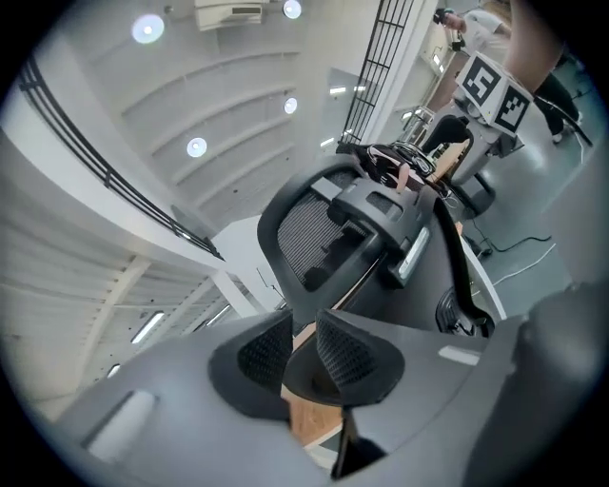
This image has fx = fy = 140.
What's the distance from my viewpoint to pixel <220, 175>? 5.13 m
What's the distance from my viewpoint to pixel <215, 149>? 4.16 m
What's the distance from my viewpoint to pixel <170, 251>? 1.29 m
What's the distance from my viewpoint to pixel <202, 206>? 5.45 m
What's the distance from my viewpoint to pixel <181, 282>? 2.15 m
